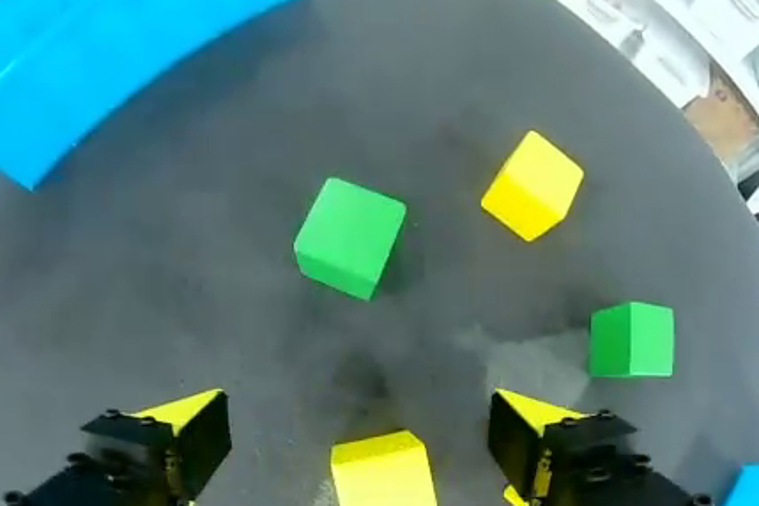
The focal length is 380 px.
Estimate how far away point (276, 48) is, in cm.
17.3
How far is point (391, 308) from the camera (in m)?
0.140
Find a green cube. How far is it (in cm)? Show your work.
Location: (352, 236)
Opposite edges: (305, 219), (389, 254)
Apparent span = sqrt((389 - 305)^2 + (254 - 219)^2) = 91 px
Real span: about 2.9 cm
Distance = focal length * real span / apparent span = 380 * 2.9 / 91 = 12.1 cm
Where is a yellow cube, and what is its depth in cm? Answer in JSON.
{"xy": [383, 483], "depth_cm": 9.5}
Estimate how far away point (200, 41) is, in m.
0.169
